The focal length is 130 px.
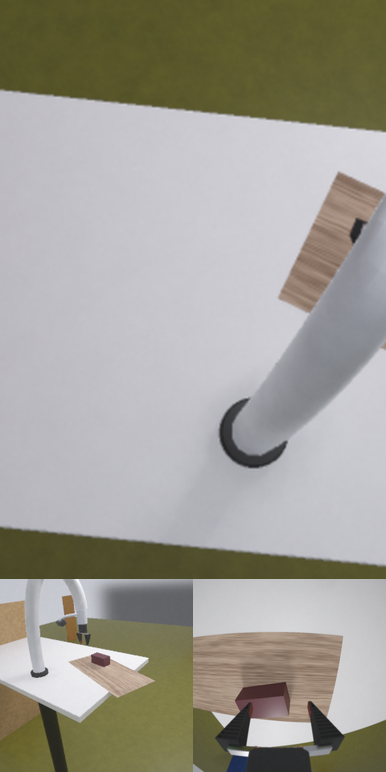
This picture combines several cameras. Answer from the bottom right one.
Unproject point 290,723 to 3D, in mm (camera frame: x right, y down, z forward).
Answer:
(3, 125, 329)

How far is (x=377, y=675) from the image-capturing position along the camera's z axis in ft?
0.828

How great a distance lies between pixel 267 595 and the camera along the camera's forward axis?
0.646 feet

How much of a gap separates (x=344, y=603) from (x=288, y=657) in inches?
5.74

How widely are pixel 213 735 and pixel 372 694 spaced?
7.604ft

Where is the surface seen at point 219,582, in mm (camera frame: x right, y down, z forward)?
(-133, -179, 182)

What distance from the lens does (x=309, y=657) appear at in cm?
24.5

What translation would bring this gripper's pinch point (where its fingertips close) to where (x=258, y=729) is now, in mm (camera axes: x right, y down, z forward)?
(-77, 121, 200)

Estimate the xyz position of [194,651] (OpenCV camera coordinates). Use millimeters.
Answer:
(-224, -57, 250)

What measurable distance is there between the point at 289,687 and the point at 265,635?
117 mm

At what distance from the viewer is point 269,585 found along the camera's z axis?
18.8 cm

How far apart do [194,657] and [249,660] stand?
0.484 feet

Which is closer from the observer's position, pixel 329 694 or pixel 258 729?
pixel 329 694

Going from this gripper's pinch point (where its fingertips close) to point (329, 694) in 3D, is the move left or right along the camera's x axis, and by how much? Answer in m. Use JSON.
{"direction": "right", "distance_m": 0.098}

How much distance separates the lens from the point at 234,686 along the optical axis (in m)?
0.287

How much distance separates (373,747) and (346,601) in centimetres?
246.7

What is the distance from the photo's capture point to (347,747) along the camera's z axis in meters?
1.695

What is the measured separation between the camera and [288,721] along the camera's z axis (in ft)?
1.072

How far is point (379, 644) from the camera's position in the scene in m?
0.221

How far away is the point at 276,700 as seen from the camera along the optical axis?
234mm

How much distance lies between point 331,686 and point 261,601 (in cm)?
21.7
